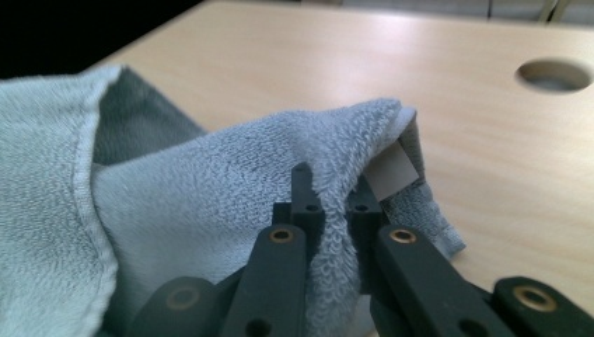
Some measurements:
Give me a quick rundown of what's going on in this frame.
A black gripper has pinched a fold of fabric and is holding it between its jaws. Behind it is a pale wood-look surface, with a dark area at the upper left.
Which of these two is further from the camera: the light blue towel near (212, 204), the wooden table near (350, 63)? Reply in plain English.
It's the wooden table.
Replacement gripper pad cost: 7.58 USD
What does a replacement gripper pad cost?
A replacement gripper pad costs 7.58 USD.
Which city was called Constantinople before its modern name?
Istanbul
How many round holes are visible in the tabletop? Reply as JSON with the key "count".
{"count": 1}
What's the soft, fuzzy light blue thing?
A towel
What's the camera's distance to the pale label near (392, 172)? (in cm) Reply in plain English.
It's 11.3 centimetres away.
